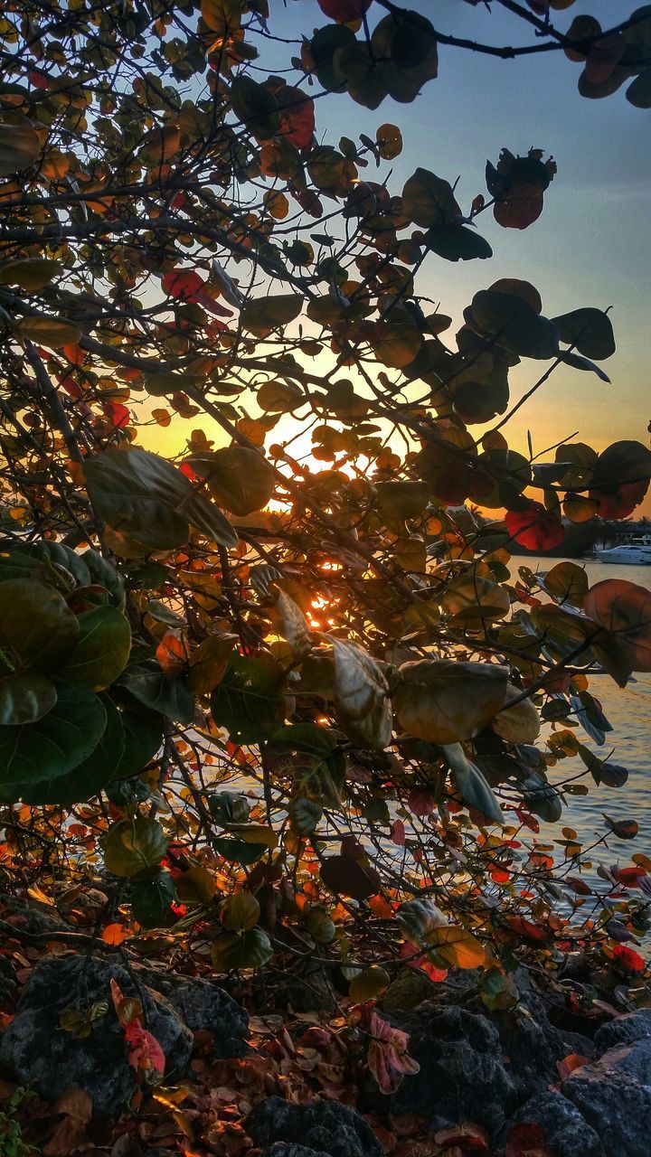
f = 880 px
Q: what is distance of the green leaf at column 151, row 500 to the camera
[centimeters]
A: Depth: 94 centimetres.
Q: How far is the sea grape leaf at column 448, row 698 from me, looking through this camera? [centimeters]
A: Roughly 96 centimetres from the viewpoint.
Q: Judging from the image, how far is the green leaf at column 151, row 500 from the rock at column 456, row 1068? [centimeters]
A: Roughly 205 centimetres.
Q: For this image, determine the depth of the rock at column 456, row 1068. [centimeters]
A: Approximately 235 centimetres.
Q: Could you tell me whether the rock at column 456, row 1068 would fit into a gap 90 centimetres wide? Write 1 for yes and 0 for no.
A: 1
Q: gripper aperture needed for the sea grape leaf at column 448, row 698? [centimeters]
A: Around 12 centimetres across.
